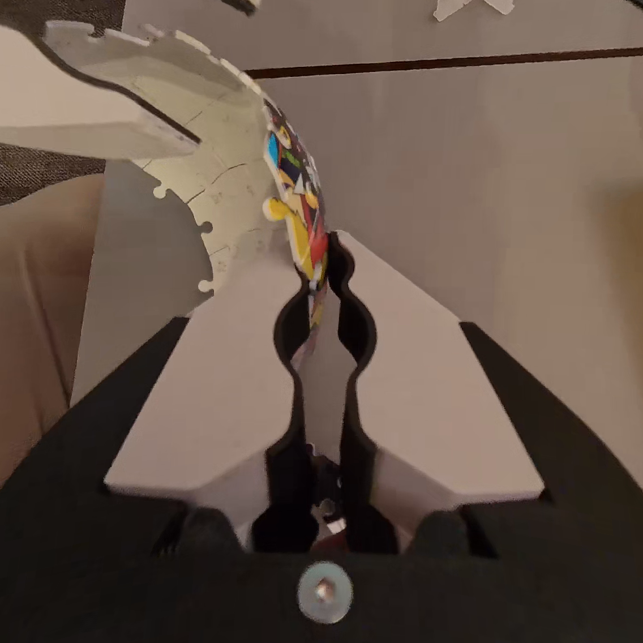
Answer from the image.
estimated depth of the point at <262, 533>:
7.9in.
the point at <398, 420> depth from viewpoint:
3.0in.
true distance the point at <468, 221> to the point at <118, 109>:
6.4in.
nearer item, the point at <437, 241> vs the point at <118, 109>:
The point at <118, 109>.
